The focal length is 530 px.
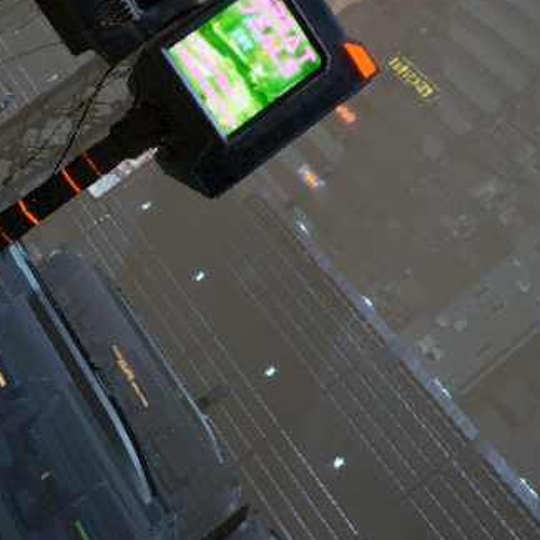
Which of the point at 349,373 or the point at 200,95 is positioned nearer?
the point at 200,95

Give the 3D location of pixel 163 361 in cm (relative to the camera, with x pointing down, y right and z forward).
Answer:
(245, -302, 1510)

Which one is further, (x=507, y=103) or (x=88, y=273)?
(x=507, y=103)

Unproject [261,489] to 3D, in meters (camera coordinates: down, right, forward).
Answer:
(11.02, -0.73, 30.27)

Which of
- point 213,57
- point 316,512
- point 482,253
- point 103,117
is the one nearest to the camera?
point 213,57

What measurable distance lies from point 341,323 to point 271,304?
4006 mm

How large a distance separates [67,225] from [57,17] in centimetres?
2882

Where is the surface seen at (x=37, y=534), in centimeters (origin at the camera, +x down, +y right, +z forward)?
(400, -363, 857)

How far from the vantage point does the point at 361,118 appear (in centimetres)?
4395

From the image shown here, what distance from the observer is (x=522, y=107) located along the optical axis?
45.2 meters

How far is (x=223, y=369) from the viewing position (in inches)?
1229

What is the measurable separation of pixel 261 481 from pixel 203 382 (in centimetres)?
561

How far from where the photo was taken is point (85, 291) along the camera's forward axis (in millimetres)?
32069

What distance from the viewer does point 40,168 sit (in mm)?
19120

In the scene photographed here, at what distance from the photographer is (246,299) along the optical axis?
3183 centimetres

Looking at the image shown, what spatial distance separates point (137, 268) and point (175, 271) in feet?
7.72

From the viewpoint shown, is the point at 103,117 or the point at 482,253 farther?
the point at 482,253

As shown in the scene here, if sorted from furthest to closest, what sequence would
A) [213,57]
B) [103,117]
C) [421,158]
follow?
[421,158] > [103,117] > [213,57]

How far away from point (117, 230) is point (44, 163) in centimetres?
1354

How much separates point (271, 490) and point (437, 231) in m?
26.2

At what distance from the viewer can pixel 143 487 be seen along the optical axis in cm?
820

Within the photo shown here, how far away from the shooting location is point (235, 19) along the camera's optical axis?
337 centimetres

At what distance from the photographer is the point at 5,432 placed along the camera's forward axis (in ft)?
26.8
